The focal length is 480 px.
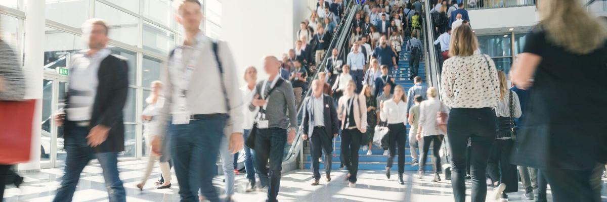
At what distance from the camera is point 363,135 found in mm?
7715

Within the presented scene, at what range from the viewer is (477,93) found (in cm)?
356

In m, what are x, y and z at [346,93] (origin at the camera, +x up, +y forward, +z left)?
(0.12, 7.63, -0.69)

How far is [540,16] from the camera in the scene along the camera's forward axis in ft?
6.59

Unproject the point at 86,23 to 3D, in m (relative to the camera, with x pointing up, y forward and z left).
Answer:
(0.56, 3.44, 1.57)

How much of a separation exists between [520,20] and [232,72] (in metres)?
17.8

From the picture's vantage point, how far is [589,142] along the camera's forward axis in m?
1.80

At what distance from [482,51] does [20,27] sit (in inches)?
603

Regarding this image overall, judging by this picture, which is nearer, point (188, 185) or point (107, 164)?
point (188, 185)

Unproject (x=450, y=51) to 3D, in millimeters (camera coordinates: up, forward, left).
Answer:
(390, 3764, -1161)

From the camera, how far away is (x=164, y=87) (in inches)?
103

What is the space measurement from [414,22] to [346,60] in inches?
105

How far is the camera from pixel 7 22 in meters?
9.75

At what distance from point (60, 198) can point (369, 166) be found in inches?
286

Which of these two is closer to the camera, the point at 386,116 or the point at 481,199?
the point at 481,199

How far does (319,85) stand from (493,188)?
2895 mm

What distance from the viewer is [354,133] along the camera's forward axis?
728 centimetres

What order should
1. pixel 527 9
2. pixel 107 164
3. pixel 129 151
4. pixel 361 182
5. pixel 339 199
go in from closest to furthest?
pixel 107 164
pixel 339 199
pixel 361 182
pixel 129 151
pixel 527 9

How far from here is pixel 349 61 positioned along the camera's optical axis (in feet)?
39.8

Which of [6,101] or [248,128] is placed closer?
[6,101]

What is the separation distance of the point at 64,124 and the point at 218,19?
16.3 m

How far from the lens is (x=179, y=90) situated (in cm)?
248

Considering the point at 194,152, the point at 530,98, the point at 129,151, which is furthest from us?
the point at 129,151
